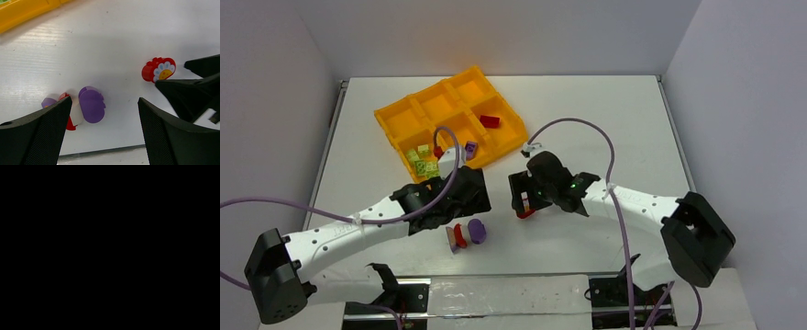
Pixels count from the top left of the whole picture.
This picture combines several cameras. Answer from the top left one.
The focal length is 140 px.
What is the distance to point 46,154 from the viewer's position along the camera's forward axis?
94 millimetres

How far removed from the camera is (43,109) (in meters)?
0.105

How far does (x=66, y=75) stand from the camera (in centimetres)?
24.6

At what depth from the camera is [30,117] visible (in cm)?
8.6

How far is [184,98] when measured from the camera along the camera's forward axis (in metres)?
0.179

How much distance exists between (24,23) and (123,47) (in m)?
0.174

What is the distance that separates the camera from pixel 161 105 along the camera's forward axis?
31.3 centimetres

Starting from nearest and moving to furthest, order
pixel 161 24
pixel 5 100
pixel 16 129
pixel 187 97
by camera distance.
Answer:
pixel 16 129
pixel 187 97
pixel 5 100
pixel 161 24

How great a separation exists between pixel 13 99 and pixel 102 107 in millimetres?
154

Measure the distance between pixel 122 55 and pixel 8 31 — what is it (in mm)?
197

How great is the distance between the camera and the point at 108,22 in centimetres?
25.0

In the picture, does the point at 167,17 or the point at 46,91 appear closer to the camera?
the point at 46,91

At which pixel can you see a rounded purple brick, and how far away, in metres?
(91, 108), 0.236 metres

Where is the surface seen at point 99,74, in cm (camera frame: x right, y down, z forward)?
(-2.1, -1.7, 26.1)

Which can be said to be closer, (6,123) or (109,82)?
(6,123)

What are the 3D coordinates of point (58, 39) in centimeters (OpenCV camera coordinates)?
(-8.8, -7.6, 23.2)

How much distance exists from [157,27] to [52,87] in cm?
23.9

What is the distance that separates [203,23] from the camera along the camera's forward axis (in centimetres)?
30.5
